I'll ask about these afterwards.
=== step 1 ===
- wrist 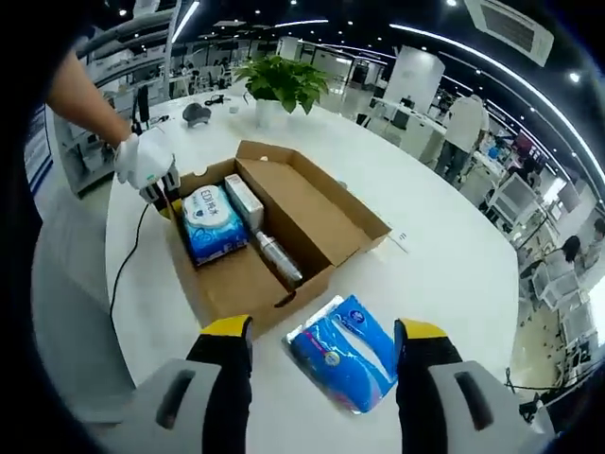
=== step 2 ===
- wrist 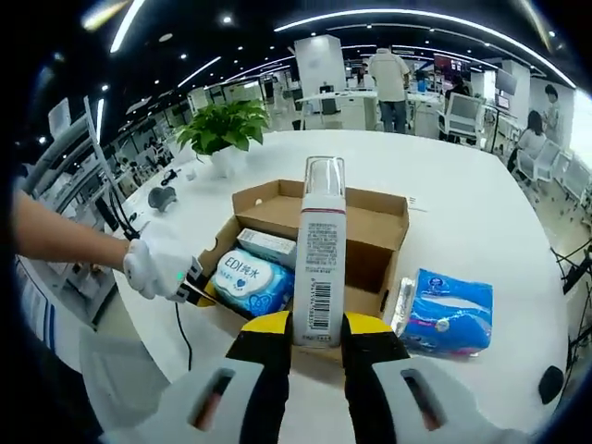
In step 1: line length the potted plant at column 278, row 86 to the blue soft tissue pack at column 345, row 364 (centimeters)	78.0
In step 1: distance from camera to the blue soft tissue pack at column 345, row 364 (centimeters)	18.3
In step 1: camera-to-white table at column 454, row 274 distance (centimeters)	40.0
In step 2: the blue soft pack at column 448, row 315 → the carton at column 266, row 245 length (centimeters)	28.5
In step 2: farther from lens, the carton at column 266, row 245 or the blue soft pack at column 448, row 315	carton
